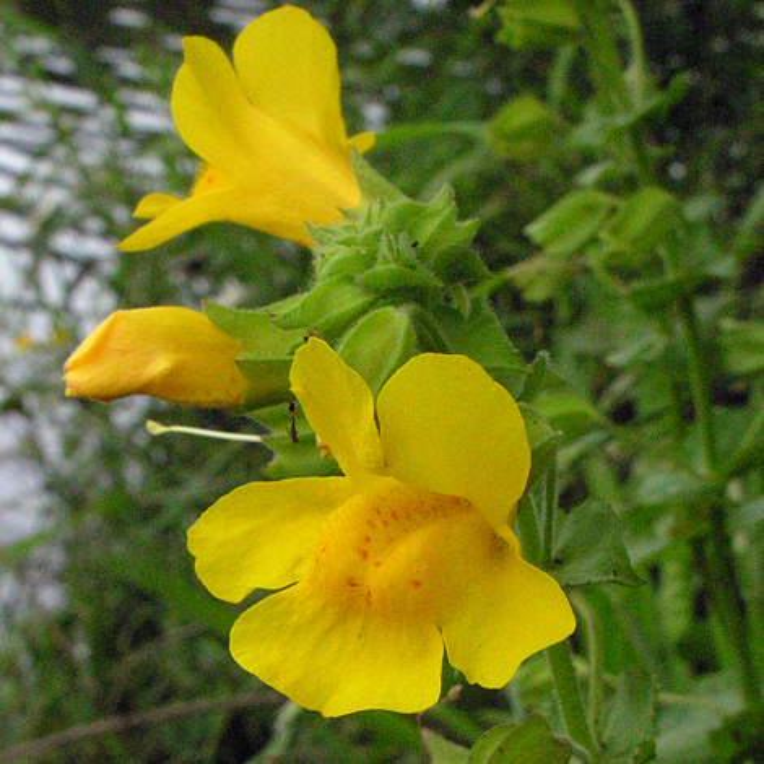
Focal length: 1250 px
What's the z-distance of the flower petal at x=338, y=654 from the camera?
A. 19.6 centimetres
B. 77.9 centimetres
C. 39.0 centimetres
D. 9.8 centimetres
D
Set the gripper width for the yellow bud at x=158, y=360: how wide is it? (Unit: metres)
0.008 metres
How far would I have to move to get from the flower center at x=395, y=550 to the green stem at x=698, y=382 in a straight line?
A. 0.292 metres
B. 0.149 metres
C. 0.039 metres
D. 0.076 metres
D
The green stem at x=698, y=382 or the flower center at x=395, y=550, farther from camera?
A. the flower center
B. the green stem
B
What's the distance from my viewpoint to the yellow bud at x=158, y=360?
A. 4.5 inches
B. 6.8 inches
A
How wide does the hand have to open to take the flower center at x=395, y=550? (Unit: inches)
0.6 inches
